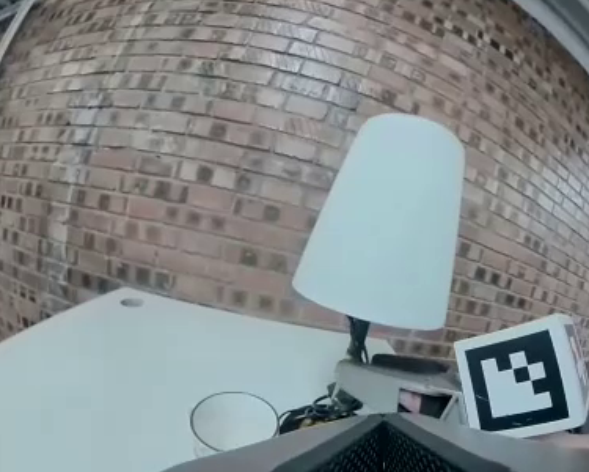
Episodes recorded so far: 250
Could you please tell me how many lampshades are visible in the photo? There is one lampshade visible.
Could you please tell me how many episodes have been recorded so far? 250 episodes
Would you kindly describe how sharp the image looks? Slightly soft and grainy.
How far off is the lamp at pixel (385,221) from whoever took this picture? I'd say 16.6 centimetres.
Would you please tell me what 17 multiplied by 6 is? 17 multiplied by 6 is 102.
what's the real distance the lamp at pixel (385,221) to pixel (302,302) About 52.9 centimetres.
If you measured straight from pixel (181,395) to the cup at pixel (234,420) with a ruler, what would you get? 16.0 centimetres
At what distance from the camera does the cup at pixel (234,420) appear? Close to 20.0 centimetres.
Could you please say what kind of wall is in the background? The background is a brick wall.
